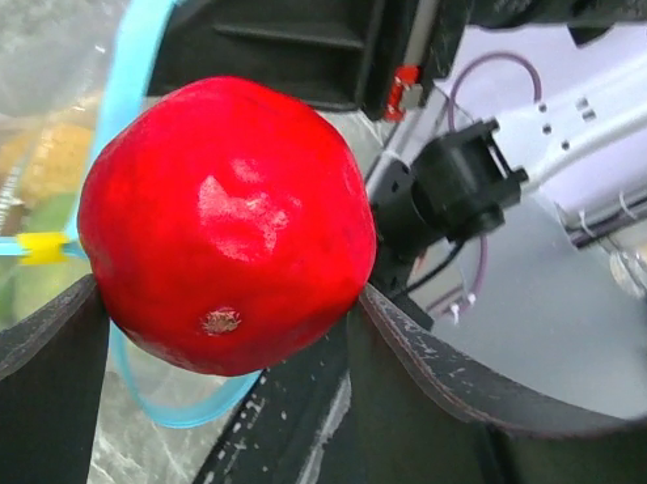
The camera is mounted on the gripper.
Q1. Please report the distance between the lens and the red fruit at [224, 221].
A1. Roughly 11.1 centimetres

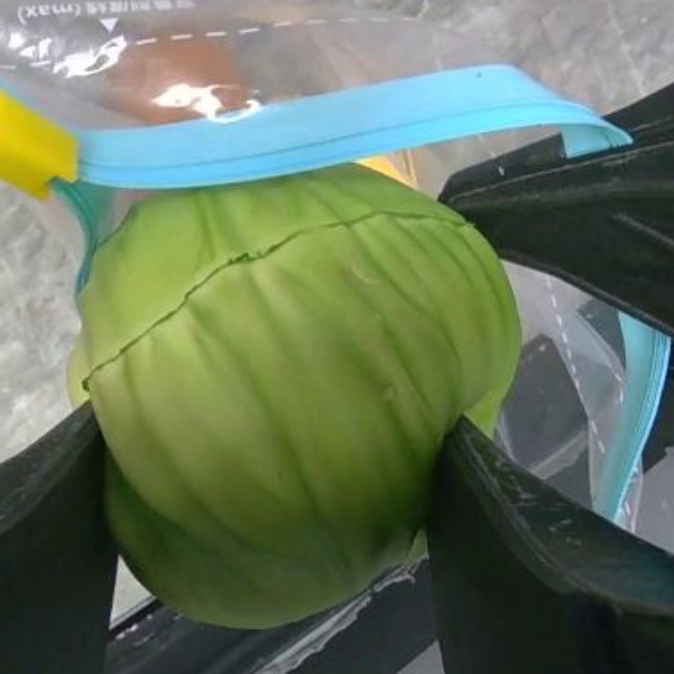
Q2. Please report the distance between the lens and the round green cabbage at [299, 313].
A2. Roughly 11.0 centimetres

